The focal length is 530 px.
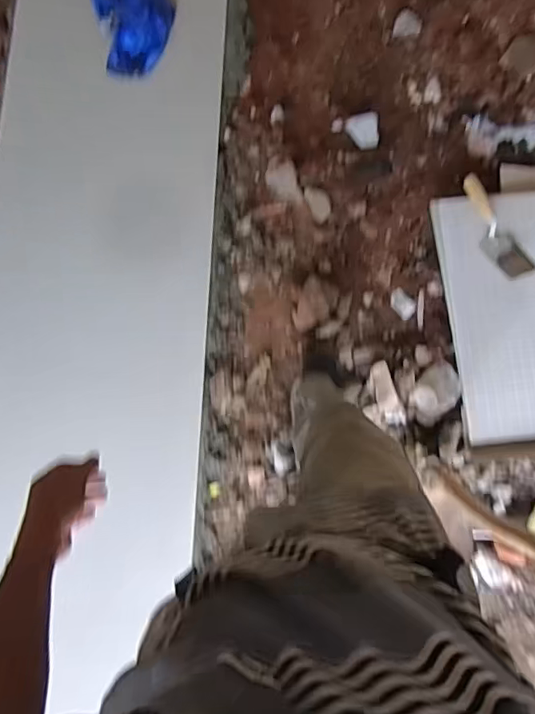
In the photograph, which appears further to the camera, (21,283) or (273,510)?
(21,283)

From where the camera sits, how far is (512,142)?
1.379 metres

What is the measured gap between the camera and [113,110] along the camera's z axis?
4.502ft

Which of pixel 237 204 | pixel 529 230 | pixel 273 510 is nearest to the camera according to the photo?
pixel 273 510

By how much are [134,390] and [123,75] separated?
839mm

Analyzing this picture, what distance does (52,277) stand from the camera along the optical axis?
4.689ft

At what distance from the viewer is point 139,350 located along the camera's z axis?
152.4cm

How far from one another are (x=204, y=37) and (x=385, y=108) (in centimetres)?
51.2

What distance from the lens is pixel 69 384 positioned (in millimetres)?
1519

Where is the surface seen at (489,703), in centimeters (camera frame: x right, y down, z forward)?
(10.8, 16.7, 26.1)

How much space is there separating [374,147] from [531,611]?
46.05 inches

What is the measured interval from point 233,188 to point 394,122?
457 mm

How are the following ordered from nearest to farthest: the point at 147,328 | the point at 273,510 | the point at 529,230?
the point at 273,510
the point at 529,230
the point at 147,328

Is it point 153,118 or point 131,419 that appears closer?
point 153,118

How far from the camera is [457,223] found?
124.4cm

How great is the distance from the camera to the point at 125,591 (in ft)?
4.849

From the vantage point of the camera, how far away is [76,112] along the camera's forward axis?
1.361 metres

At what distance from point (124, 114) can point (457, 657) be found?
1421mm

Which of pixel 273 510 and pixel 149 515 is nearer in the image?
pixel 273 510

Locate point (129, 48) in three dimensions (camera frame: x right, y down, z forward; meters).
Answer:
(-0.358, -0.798, 1.367)

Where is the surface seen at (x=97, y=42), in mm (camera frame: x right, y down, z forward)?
(-435, -807, 1358)

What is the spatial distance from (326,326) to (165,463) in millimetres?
626

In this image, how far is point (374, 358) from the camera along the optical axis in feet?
4.346
